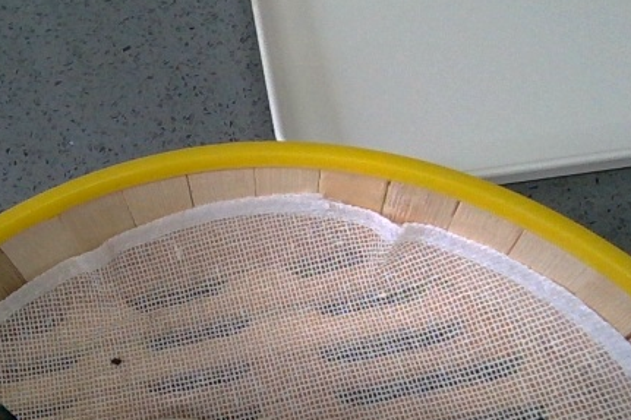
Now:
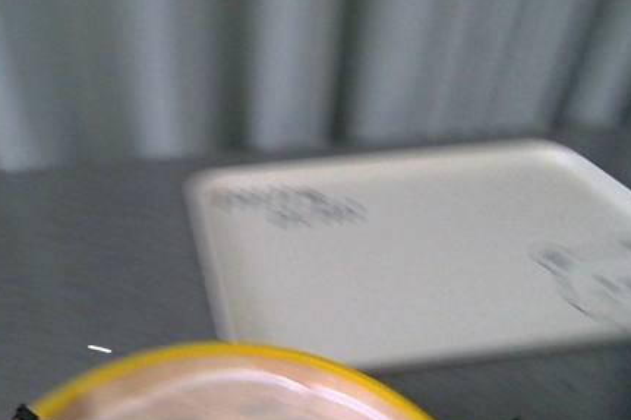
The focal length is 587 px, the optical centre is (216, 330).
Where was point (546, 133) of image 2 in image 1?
out of view
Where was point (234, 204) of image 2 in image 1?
out of view
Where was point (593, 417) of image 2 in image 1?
out of view
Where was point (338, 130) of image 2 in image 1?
out of view
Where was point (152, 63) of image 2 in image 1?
out of view
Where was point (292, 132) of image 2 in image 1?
out of view
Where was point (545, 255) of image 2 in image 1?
out of view
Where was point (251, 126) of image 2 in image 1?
out of view
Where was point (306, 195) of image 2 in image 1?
out of view
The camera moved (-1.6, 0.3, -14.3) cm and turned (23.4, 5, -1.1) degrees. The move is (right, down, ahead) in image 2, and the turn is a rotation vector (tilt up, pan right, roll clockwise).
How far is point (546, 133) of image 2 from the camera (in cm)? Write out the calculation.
Match in image 1: out of view, so can't triangulate
Estimated depth ≈ 66.1 cm
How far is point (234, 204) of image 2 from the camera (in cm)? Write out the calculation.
Match in image 1: out of view, so can't triangulate
Estimated depth ≈ 58.5 cm
